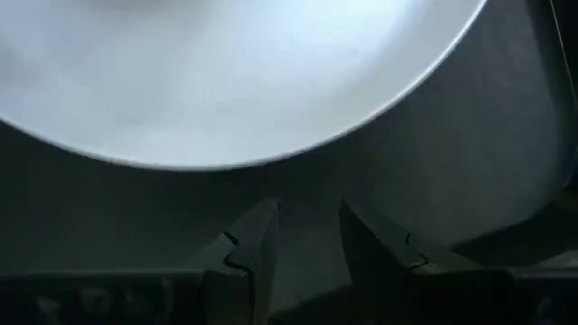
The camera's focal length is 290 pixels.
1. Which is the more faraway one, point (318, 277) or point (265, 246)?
Point (318, 277)
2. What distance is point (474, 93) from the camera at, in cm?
14.2 centimeters
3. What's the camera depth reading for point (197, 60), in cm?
12.7 centimeters
